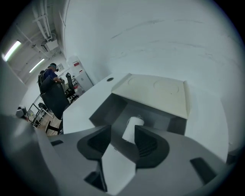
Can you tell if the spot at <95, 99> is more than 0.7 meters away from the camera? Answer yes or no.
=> no
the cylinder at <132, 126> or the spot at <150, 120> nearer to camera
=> the cylinder at <132, 126>
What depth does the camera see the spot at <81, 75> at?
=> 1.091 meters
